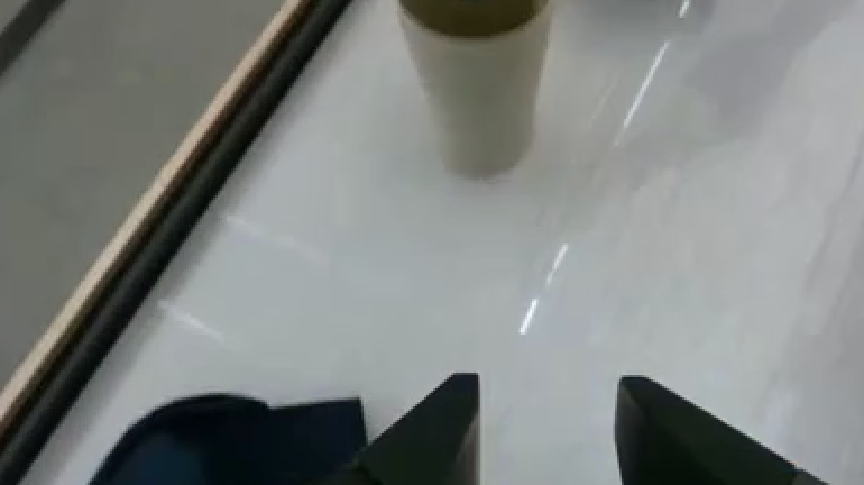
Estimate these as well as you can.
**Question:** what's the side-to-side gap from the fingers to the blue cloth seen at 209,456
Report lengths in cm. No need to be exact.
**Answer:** Relative to the jaws, the side-to-side position of the blue cloth seen at 209,456 is 15 cm to the left.

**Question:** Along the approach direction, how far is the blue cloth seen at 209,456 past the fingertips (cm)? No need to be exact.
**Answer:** Along the gripper's pointing direction, the blue cloth seen at 209,456 lies ahead of the fingertips by 22 cm.

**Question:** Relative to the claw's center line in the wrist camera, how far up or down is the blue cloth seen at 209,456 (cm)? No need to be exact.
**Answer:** To line the gripper up with the blue cloth seen at 209,456 in its own frame, it must move 15 cm down.

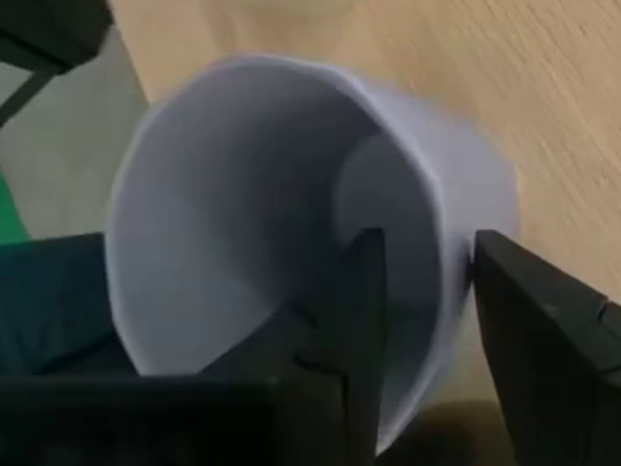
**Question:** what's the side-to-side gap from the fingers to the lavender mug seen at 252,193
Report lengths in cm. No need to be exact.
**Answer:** Relative to the jaws, the side-to-side position of the lavender mug seen at 252,193 is 5 cm to the left.

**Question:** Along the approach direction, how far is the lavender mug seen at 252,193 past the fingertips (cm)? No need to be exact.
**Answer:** Along the gripper's pointing direction, the lavender mug seen at 252,193 lies ahead of the fingertips by 5 cm.

